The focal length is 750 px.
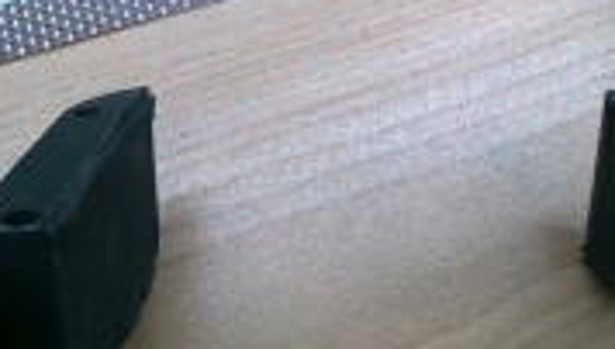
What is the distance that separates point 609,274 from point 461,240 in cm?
2.0

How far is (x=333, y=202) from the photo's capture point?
111mm

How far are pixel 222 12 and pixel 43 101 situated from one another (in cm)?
3.2

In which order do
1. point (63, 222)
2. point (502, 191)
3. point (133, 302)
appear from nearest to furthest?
point (63, 222) → point (133, 302) → point (502, 191)

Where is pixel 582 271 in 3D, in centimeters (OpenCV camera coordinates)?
(3.9, 1.3, 10.7)

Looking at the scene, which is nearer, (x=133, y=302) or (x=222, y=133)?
(x=133, y=302)

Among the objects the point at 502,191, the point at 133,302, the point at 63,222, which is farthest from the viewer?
the point at 502,191

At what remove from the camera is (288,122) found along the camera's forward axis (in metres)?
0.116

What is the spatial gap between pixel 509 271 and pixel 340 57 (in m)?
0.042

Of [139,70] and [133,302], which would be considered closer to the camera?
[133,302]

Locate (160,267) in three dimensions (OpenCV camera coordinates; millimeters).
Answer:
(-21, 13, 107)

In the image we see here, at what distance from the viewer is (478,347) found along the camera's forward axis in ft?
0.337

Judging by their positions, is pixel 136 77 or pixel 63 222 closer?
pixel 63 222

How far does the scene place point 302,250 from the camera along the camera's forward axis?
108mm

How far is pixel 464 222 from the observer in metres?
0.110

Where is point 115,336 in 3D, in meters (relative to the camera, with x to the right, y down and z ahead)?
(-0.020, 0.017, 0.081)

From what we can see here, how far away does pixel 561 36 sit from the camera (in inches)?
4.87

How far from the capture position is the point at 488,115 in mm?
117

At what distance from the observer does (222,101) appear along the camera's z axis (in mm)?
117

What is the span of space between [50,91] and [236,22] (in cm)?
3.2

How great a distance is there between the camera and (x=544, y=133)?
0.382ft
